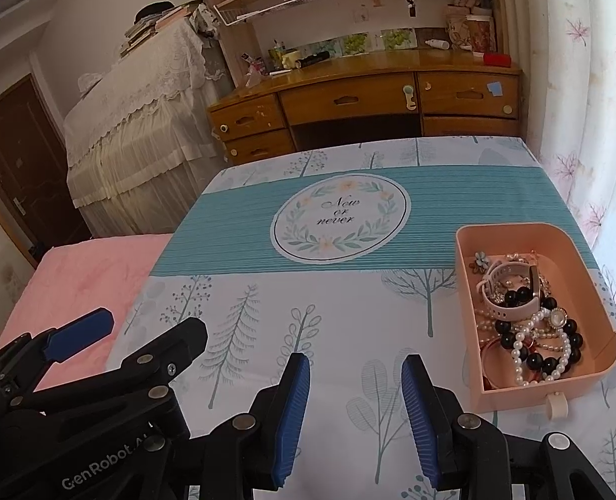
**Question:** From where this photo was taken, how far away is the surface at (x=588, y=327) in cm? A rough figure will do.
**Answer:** 19 cm.

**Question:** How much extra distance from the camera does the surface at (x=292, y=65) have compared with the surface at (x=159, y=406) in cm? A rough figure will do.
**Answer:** 121 cm.

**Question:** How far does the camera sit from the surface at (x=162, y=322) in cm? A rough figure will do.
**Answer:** 39 cm.

